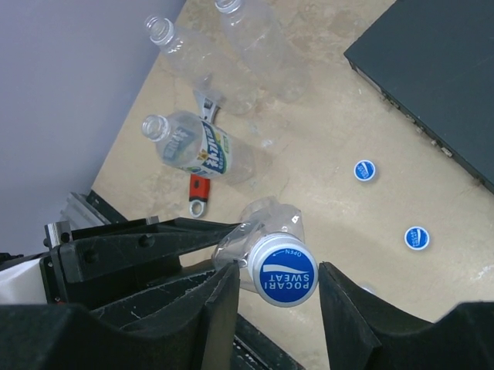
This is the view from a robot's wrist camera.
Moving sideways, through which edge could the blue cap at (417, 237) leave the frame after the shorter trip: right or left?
right
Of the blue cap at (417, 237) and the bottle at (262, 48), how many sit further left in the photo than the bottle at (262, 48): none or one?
none
